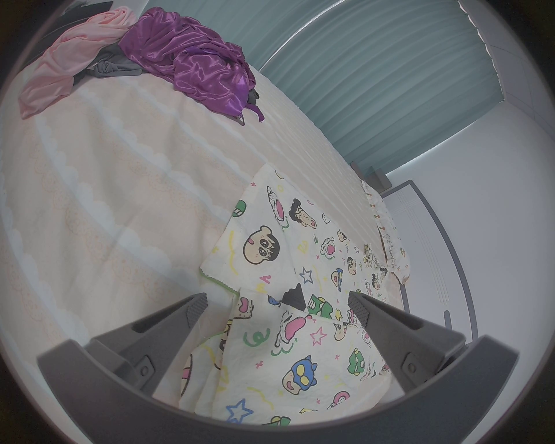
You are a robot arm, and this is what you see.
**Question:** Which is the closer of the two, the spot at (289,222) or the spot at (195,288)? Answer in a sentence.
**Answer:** The spot at (195,288) sits closer.

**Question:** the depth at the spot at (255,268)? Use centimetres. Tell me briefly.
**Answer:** 14.4 cm, roughly.

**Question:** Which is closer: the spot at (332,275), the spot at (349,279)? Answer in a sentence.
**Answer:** It looks like the spot at (332,275) is nearer.

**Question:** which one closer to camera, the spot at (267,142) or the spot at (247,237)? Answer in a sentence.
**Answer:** Pretty sure it's the spot at (247,237).

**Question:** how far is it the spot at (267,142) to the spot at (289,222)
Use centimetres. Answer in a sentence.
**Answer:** The distance is about 19.3 cm.

